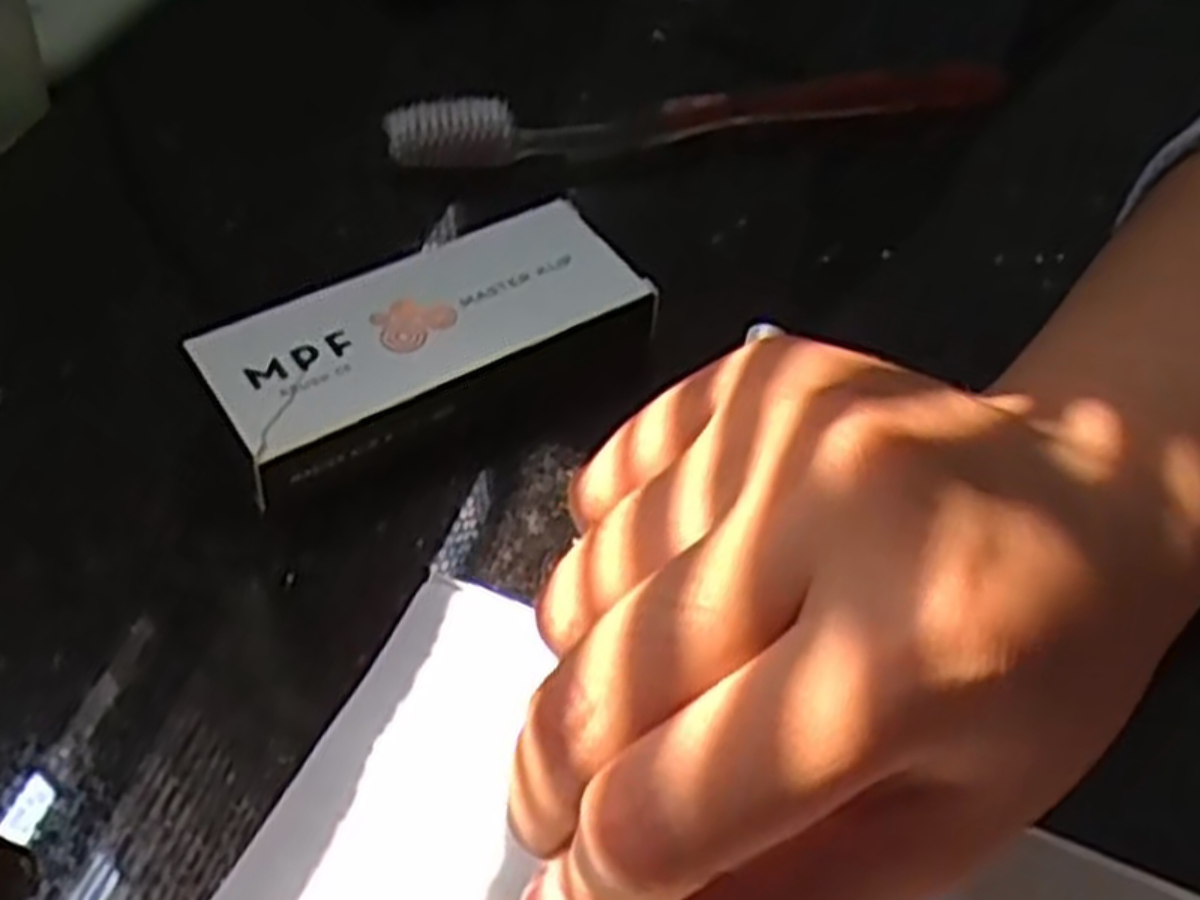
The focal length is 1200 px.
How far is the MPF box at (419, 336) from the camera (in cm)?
28.4
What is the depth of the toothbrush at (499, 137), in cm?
35.9
